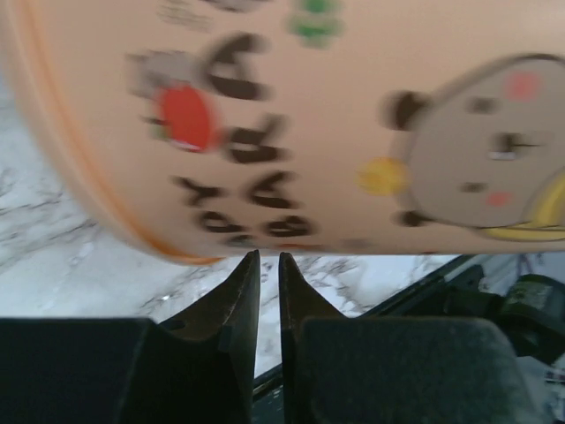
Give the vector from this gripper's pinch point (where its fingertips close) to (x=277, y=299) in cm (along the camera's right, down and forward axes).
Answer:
(-0.1, 6.1, 18.2)

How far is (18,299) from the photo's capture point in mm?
221

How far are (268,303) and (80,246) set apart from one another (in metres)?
0.17

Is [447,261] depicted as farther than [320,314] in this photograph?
Yes

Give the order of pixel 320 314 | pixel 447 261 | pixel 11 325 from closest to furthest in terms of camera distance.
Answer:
pixel 11 325 < pixel 320 314 < pixel 447 261

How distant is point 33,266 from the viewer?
0.743ft

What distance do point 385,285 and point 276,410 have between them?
18.7 centimetres

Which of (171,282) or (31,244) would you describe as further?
(171,282)

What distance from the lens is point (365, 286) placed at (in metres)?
0.40

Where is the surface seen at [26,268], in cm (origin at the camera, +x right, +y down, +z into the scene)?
(-17.0, 3.5, 22.4)

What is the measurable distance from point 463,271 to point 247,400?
0.49 metres

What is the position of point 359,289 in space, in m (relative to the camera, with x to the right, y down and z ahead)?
(0.084, 0.083, 0.393)

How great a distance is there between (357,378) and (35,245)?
262mm

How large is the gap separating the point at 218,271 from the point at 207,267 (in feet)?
0.04

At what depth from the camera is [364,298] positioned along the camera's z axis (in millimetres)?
396

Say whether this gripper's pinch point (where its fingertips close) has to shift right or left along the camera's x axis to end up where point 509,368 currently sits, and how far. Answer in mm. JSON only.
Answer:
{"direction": "right", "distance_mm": 27}

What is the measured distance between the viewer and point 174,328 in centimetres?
7.3

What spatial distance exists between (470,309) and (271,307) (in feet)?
0.88

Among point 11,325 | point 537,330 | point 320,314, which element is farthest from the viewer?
point 537,330

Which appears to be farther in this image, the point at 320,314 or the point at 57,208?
the point at 57,208

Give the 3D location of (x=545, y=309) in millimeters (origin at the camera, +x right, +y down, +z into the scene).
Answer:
(274, 98, 361)

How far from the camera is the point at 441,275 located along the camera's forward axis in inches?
18.93

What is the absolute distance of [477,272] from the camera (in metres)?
0.53

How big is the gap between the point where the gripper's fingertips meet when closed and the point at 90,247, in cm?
16.4

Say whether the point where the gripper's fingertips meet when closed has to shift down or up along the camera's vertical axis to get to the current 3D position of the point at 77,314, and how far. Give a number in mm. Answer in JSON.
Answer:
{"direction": "down", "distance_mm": 49}

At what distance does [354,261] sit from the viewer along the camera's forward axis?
0.39m

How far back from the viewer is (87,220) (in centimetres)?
24.5
